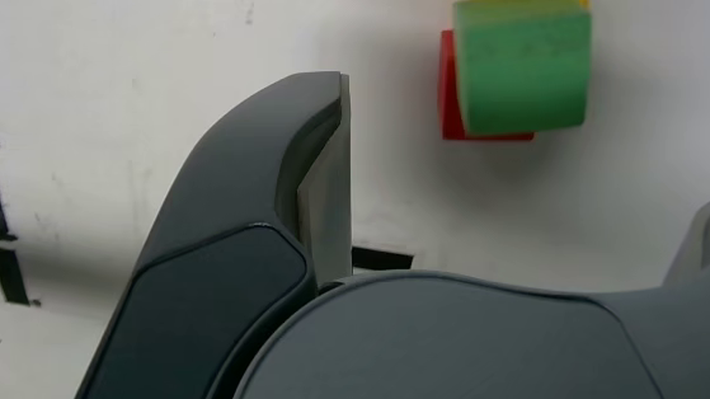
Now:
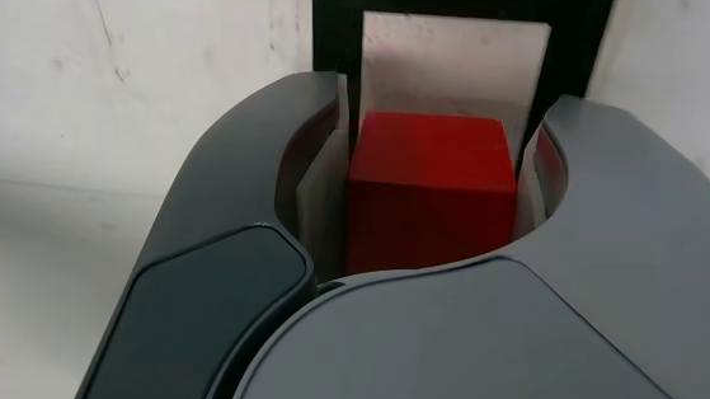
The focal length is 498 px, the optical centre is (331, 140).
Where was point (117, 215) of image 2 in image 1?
hidden
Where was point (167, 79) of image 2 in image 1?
hidden
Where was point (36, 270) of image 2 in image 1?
[81, 358]
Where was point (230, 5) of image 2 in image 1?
hidden
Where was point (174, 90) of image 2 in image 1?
hidden
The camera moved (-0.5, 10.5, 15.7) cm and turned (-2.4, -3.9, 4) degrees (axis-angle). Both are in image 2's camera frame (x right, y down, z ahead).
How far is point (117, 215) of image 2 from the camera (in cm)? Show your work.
Same point in image 1: hidden, so can't triangulate
Estimated depth ≈ 23.6 cm
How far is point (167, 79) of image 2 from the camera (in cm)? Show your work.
Same point in image 1: hidden, so can't triangulate
Estimated depth ≈ 19.3 cm
